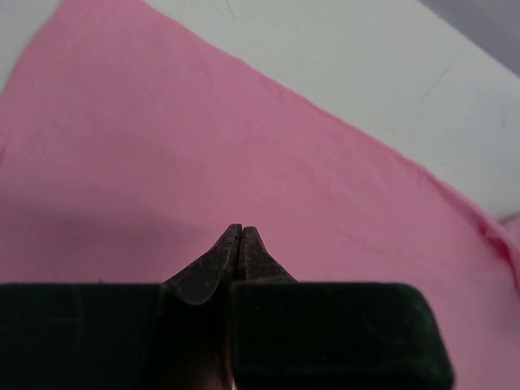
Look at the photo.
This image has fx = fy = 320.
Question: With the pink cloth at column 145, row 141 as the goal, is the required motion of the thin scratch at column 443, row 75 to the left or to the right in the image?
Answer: left

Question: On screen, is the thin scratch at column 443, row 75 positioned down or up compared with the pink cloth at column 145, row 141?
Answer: up

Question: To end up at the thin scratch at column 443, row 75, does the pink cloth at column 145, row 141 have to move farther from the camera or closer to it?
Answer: farther

